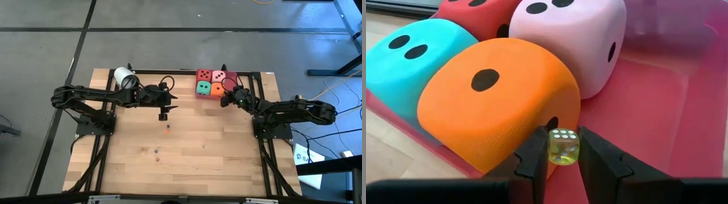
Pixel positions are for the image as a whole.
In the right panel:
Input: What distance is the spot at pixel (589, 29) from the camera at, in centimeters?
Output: Approx. 13.3 centimeters
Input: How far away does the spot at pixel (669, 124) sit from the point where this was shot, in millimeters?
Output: Approx. 164 millimeters
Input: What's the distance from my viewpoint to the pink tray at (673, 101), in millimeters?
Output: Approx. 175 millimeters
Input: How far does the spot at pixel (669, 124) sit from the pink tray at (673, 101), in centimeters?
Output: Approx. 2.3 centimeters
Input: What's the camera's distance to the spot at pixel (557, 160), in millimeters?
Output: Approx. 95 millimeters
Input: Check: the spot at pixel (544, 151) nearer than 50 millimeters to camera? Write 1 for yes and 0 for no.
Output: 0
